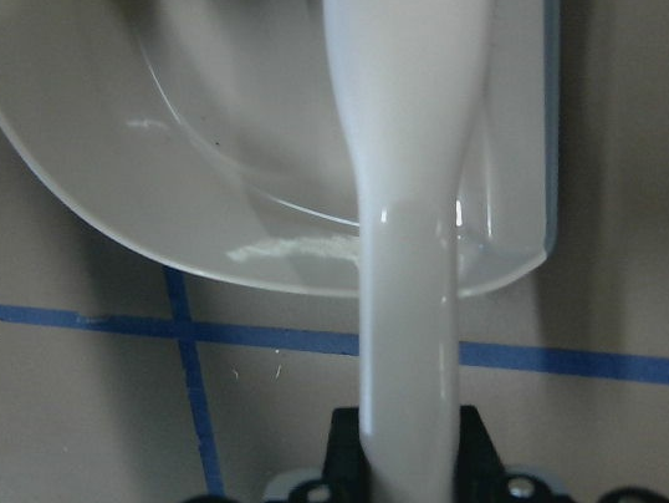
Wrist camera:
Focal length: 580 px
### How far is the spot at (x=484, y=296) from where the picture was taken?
approx. 203 millimeters

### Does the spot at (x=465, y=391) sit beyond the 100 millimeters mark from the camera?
yes

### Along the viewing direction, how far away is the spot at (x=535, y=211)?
approx. 186 millimeters

